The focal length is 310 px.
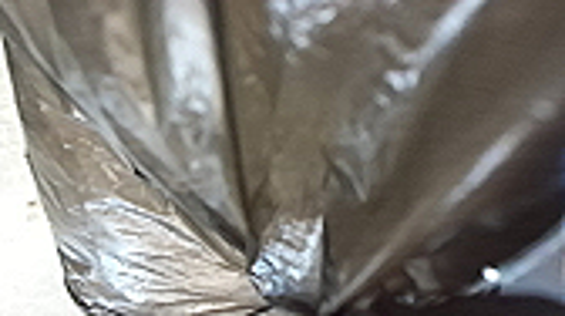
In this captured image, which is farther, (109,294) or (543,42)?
(109,294)

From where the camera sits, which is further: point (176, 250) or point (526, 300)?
point (176, 250)

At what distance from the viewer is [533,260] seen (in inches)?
3.89

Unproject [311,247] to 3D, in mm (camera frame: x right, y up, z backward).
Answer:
(12, -37, -128)

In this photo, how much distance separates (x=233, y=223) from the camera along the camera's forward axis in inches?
5.24

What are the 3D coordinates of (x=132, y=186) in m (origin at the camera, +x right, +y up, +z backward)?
(-0.070, -0.013, -0.143)

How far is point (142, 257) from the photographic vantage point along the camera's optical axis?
15.1 cm

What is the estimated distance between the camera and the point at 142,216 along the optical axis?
14.6 cm

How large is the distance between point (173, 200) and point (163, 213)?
0.012m

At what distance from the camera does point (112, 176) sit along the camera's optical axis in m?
0.145

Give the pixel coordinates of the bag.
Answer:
(277, 159)

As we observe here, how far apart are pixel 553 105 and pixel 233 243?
118 mm

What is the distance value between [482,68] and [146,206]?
5.52 inches

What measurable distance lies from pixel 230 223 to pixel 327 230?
0.042m

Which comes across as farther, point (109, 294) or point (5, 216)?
point (5, 216)

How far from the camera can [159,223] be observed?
145 mm

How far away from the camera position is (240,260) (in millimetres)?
138

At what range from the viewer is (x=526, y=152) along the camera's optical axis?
7.8 cm
